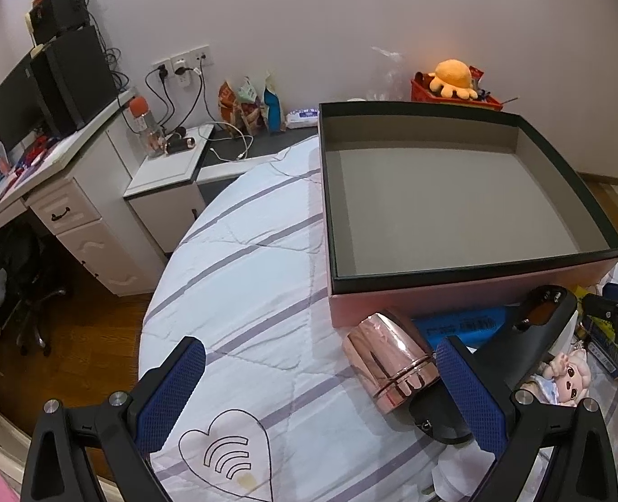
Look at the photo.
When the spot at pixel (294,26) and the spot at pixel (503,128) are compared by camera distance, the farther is the spot at pixel (294,26).
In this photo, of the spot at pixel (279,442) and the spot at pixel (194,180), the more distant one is the spot at pixel (194,180).
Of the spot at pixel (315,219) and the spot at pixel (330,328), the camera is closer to the spot at pixel (330,328).
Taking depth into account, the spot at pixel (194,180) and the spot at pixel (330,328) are 0.833 m apart.
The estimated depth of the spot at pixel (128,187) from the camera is 0.873 m.
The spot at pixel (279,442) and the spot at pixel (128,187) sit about 1.052 m from each other.
